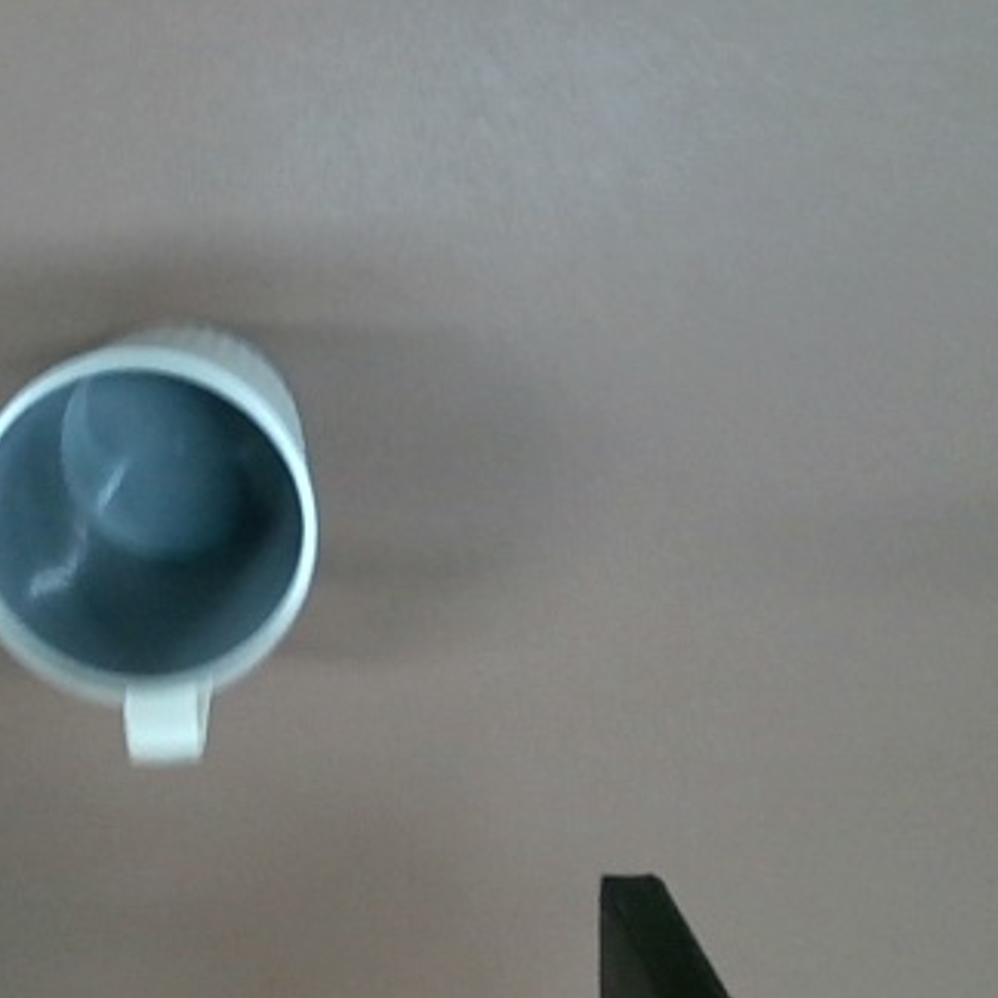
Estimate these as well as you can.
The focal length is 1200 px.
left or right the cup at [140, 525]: left
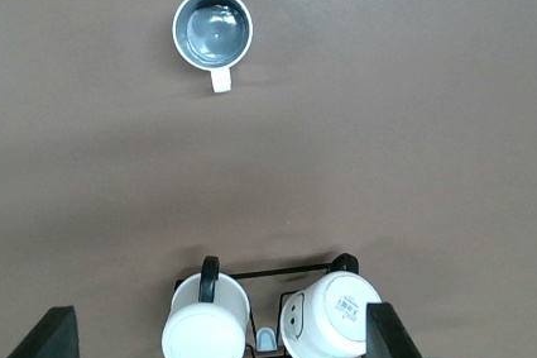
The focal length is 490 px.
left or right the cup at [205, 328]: left
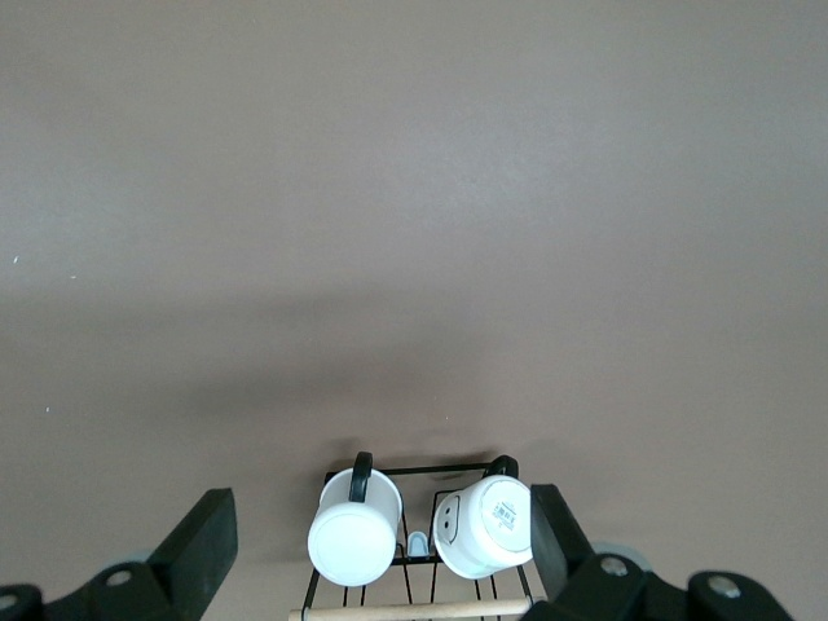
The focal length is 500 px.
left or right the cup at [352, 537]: left
